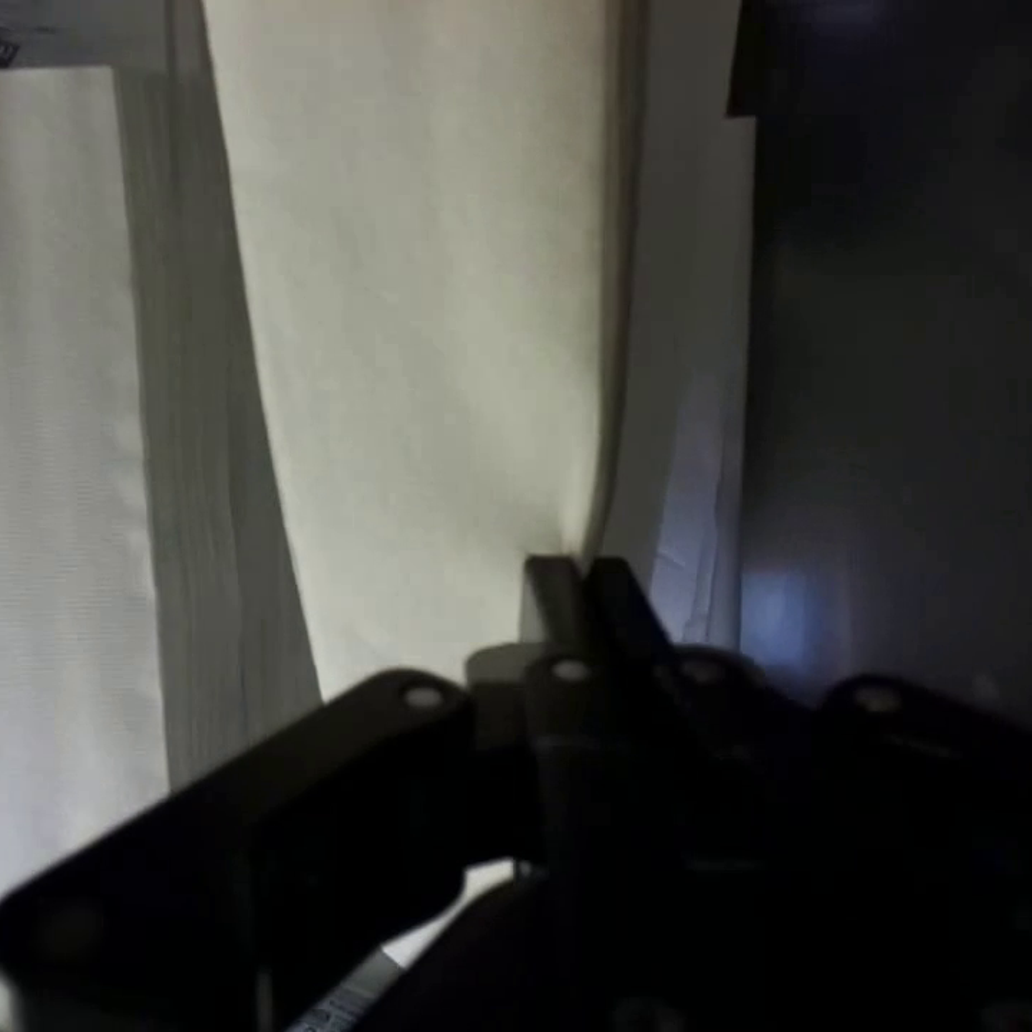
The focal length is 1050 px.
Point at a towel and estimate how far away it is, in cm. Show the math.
Pixel: (420, 285)
Endpoints: (255, 348), (617, 348)
Span in the image = 617 - 255 = 362 px
Actual span ≈ 6.1 cm
Depth = focal length · actual span / span in the image = 1050 · 6.1 / 362 = 17.7 cm
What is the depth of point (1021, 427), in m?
0.49
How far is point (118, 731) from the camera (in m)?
0.28
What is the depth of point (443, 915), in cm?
12.3
